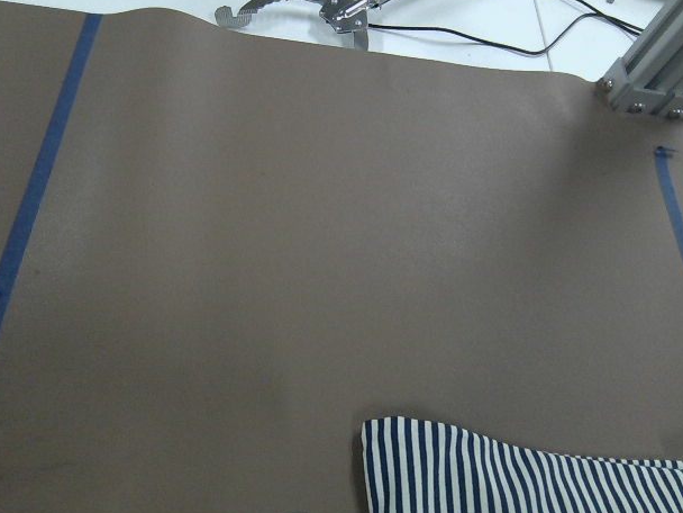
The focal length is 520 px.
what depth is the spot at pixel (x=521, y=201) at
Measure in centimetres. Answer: About 33.8 centimetres.
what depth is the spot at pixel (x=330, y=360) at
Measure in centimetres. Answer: About 27.1 centimetres.
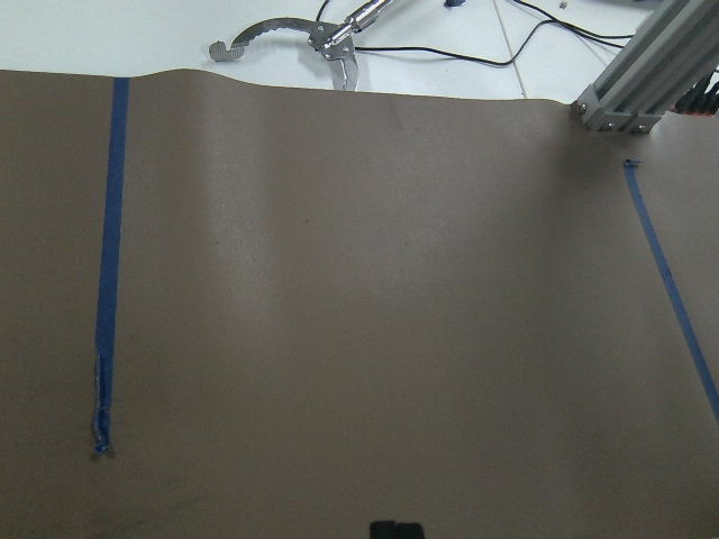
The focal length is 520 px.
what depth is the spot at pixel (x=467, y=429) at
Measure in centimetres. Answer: About 32.0 centimetres.
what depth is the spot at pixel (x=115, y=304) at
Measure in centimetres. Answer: About 30.3 centimetres.
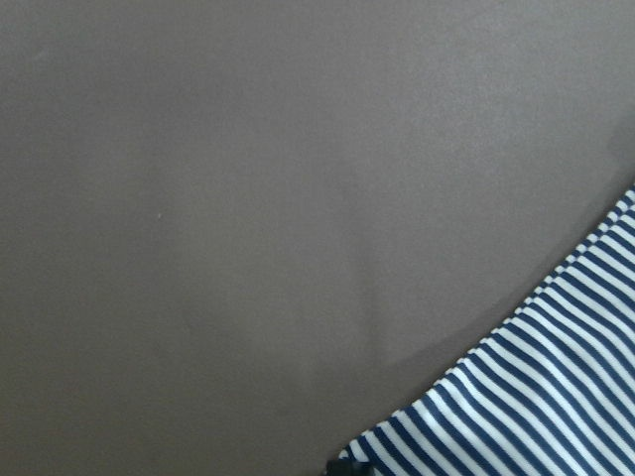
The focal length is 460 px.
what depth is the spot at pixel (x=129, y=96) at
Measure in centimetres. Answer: About 18.2 centimetres.
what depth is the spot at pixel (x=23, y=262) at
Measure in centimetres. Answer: About 16.7 centimetres.
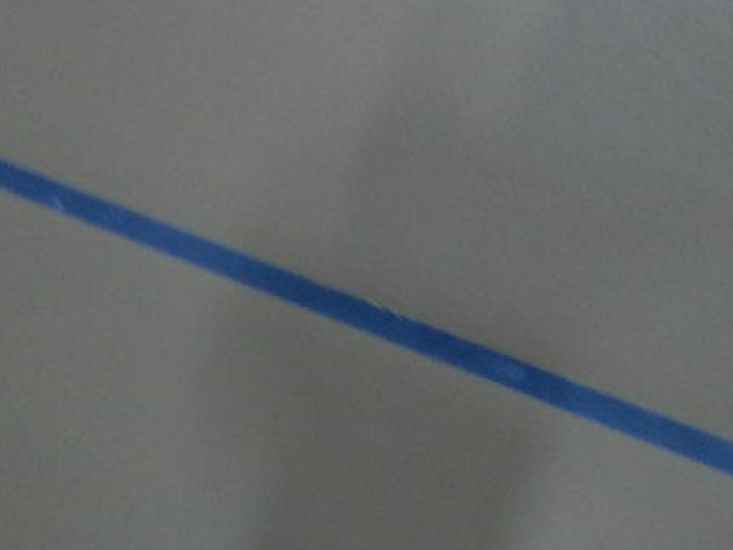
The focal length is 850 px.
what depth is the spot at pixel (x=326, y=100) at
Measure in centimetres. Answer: About 29.2 centimetres.
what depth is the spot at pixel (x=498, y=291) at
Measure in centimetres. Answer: About 28.4 centimetres.
